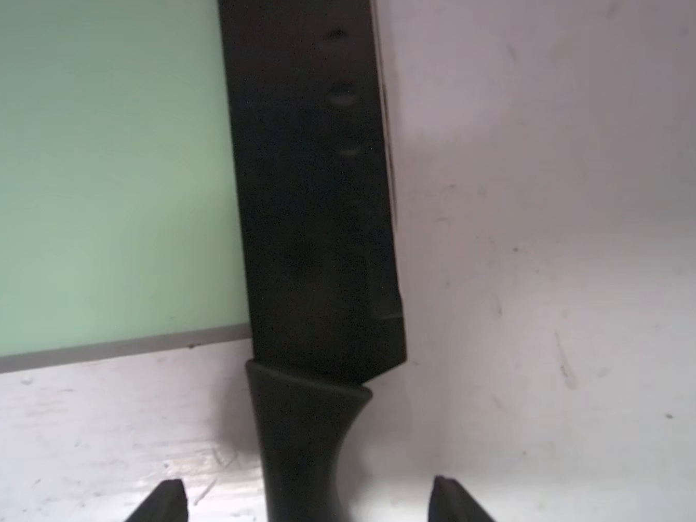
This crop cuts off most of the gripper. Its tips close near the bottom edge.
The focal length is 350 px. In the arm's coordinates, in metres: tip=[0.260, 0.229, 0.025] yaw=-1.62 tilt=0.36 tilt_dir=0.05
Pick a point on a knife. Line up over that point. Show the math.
Knife: at (301, 60)
Where the gripper would land: (305, 497)
Error right in the picture ≈ -0.002 m
Error up in the picture ≈ 0.114 m
Picture right, in the arm's axes = (cos(yaw), sin(yaw)) = (cos(-1.62), sin(-1.62)) = (-0.049, -0.999)
Picture up, in the arm's axes = (-sin(yaw), cos(yaw)) = (0.999, -0.049)
Move = error right · picture right + error up · picture up = -0.002 · (-0.049, -0.999) + 0.114 · (0.999, -0.049) = (0.114, -0.004) m
New position = tip + move = (0.260, 0.229) + (0.114, -0.004) = (0.374, 0.225) m
Distance to move = √(0.114² + (-0.004)²) = 0.114 m
Lined up before moving (within 0.02 m)? 0.114 ≥ 0.02, so no
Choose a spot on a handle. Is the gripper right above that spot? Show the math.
Handle: at (308, 409)
Where the gripper would land: (305, 497)
Error right in the picture ≈ 0.001 m
Error up in the picture ≈ 0.024 m
Picture right, in the arm's axes = (cos(yaw), sin(yaw)) = (cos(-1.62), sin(-1.62)) = (-0.049, -0.999)
Picture up, in the arm's axes = (-sin(yaw), cos(yaw)) = (0.999, -0.049)
Move = error right · picture right + error up · picture up = 0.001 · (-0.049, -0.999) + 0.024 · (0.999, -0.049) = (0.024, -0.002) m
New position = tip + move = (0.260, 0.229) + (0.024, -0.002) = (0.284, 0.227) m
Distance to move = √(0.024² + (-0.002)²) = 0.024 m
Lined up (within 0.02 m)? 0.024 ≥ 0.02, so no
